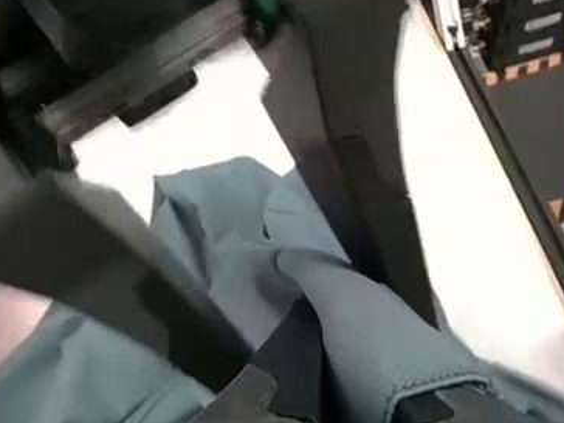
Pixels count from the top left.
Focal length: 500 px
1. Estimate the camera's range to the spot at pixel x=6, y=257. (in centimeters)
8.3 centimetres
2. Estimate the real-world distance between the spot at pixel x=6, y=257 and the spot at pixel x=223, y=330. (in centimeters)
4.4 centimetres
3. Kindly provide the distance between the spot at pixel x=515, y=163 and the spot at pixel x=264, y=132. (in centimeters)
23.9 centimetres
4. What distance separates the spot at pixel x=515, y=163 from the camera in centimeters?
44.7 centimetres
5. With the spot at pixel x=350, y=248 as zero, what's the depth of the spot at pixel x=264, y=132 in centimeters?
40.1 centimetres
